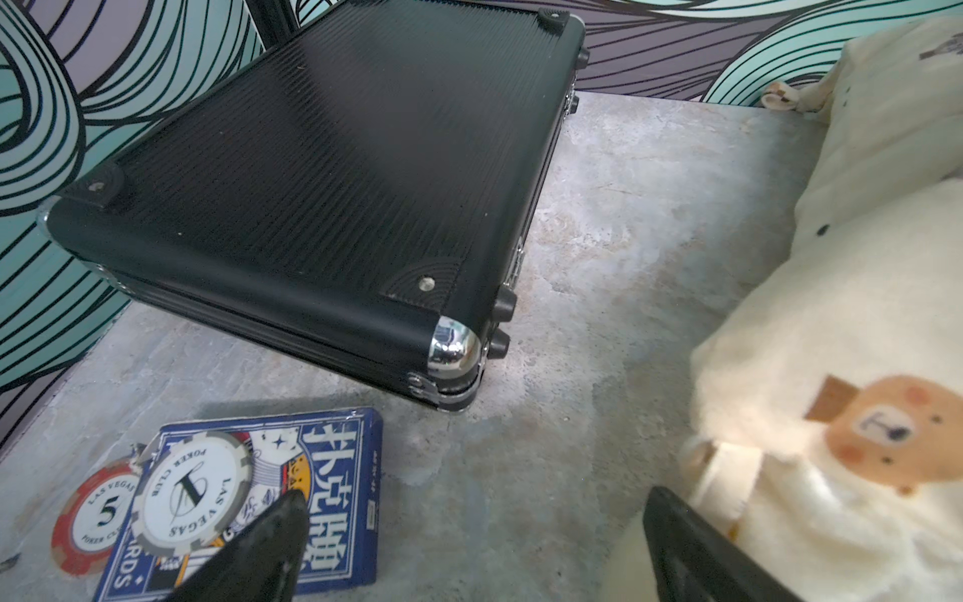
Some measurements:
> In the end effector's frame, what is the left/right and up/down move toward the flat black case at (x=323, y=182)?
0.074 meters left, then 0.064 meters up
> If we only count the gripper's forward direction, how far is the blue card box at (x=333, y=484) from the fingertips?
0.025 meters
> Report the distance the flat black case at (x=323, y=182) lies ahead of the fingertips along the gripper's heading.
0.107 meters
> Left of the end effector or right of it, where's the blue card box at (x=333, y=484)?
left
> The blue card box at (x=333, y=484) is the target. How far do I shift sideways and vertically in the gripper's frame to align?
0.056 meters left, then 0.030 meters down
